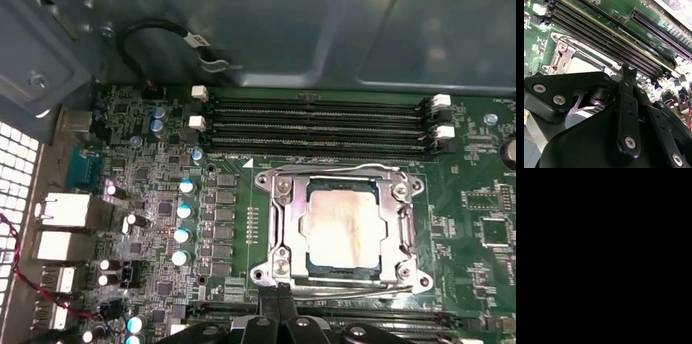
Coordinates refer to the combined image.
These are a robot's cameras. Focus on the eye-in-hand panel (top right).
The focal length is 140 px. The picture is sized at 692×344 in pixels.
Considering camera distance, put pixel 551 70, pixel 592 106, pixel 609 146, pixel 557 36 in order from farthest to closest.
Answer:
pixel 551 70, pixel 557 36, pixel 592 106, pixel 609 146

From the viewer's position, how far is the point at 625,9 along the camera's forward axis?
0.126 metres

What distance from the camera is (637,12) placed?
12.0 cm

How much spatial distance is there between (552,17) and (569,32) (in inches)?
0.78

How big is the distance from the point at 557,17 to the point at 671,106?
0.180m

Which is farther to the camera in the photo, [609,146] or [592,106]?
[592,106]

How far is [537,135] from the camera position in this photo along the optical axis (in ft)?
0.230

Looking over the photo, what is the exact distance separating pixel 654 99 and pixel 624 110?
0.140m

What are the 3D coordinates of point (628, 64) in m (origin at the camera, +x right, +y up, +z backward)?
(0.024, 0.023, -0.161)

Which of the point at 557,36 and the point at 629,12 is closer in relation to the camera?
the point at 629,12

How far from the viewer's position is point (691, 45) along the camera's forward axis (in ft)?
0.457

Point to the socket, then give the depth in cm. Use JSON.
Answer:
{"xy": [579, 59], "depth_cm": 16.6}

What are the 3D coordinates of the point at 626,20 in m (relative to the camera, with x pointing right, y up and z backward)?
(0.018, 0.061, -0.133)

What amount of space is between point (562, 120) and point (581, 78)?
34 mm

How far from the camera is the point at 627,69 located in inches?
5.91

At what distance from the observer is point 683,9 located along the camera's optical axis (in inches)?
2.34

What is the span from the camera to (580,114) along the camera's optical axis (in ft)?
0.843

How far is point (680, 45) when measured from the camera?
132 mm
